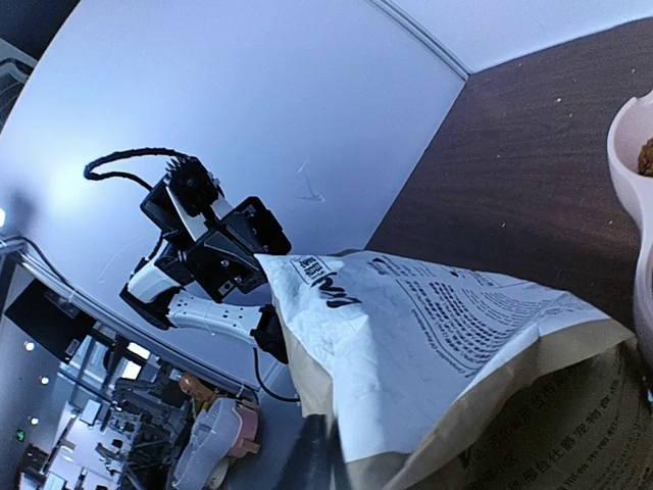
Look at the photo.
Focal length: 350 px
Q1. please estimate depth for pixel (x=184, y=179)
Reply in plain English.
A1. I'd say 27.8 cm.

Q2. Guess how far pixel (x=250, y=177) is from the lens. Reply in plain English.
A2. Depth: 74.2 cm.

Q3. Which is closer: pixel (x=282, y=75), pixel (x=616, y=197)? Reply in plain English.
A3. Pixel (x=616, y=197), it seems.

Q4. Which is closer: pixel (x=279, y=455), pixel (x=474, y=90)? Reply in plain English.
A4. Pixel (x=279, y=455) is nearer.

